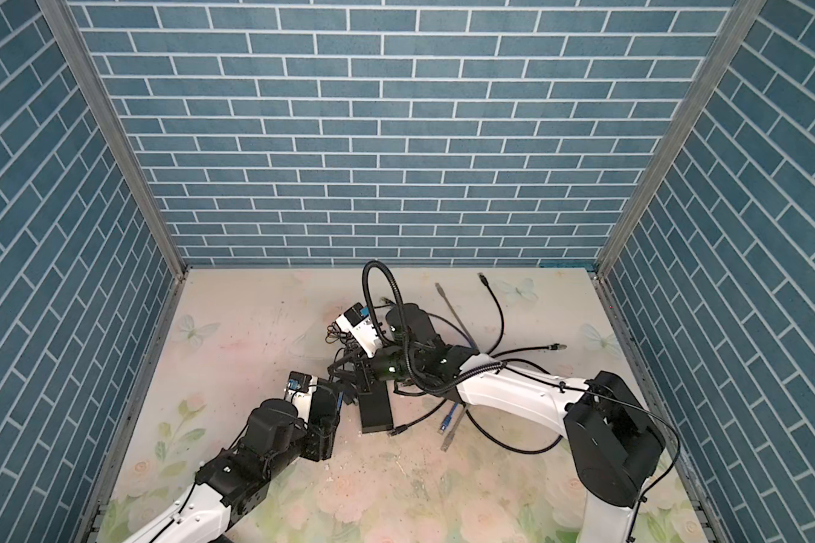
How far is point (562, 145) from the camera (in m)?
1.00
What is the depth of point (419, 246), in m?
1.24
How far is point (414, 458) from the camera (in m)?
0.90
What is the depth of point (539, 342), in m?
1.09
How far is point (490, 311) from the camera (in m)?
1.16
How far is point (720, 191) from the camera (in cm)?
86.1
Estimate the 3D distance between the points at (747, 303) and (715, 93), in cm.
42.3
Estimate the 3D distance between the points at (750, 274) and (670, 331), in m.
0.24
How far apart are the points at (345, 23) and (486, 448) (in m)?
0.86
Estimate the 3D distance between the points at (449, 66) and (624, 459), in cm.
74.9
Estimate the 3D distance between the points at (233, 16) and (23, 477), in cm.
85.8
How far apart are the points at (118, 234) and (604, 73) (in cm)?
108.1
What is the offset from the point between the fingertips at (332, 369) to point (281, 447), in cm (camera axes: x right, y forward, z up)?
-5.8, -18.5, -8.7
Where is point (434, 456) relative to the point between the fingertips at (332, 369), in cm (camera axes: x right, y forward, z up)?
20.0, 6.7, -18.5
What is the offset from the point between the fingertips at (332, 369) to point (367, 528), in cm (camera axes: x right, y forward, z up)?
6.6, -2.3, -28.7
